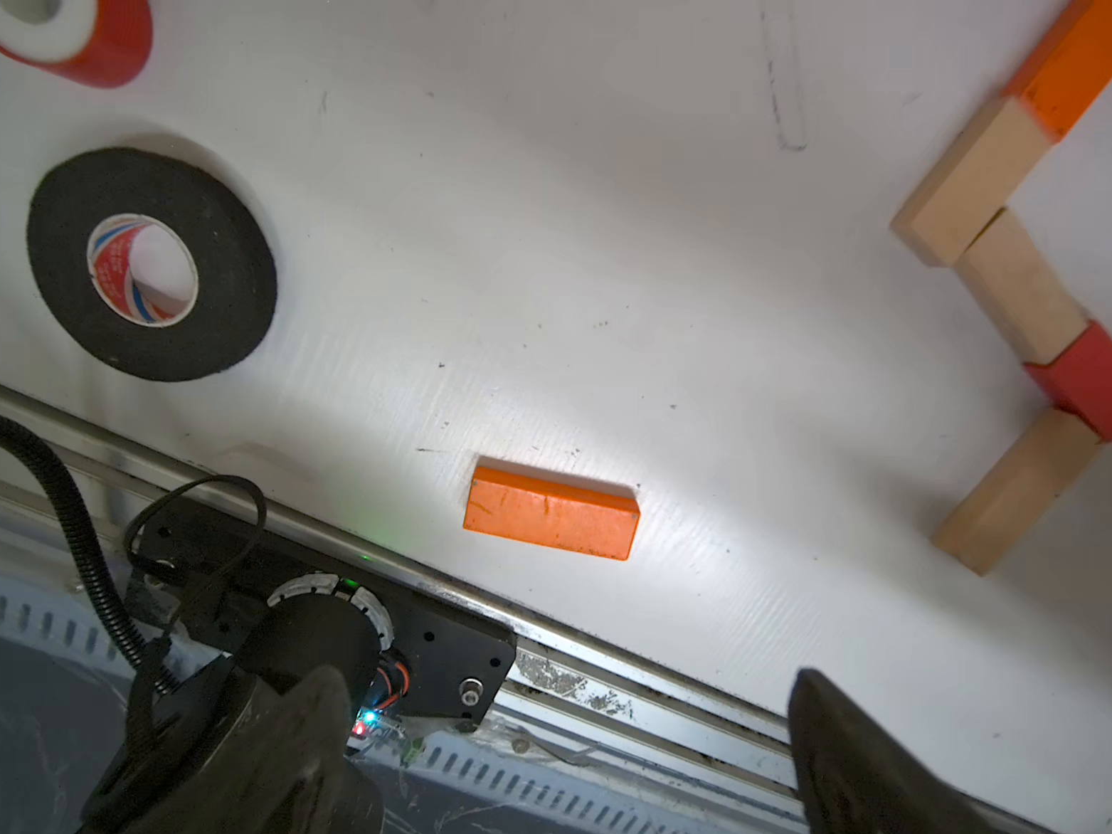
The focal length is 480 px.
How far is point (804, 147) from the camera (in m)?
0.210
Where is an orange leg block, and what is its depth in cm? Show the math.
Pixel: (525, 508)
Endpoints: (469, 496), (635, 532)
Span in pixels = √((635 - 469)² + (532 - 496)²) = 170 px
Physical span ≈ 8.6 cm
Distance = focal length × physical span / span in pixels = 480 × 8.6 / 170 = 24.3 cm
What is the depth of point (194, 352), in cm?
20.5
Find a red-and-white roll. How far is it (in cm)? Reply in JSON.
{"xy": [89, 40], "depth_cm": 16.6}
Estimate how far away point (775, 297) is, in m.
0.228
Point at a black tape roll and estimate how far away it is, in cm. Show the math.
Pixel: (98, 200)
Endpoints: (123, 370), (177, 161)
Span in pixels = √((177 - 123)² + (370 - 161)²) = 216 px
Physical span ≈ 8.6 cm
Distance = focal length × physical span / span in pixels = 480 × 8.6 / 216 = 19.1 cm
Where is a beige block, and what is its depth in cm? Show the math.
Pixel: (994, 152)
Endpoints: (942, 157), (1001, 206)
Span in pixels = √((1001 - 942)² + (206 - 157)²) = 77 px
Physical span ≈ 3.3 cm
Distance = focal length × physical span / span in pixels = 480 × 3.3 / 77 = 20.6 cm
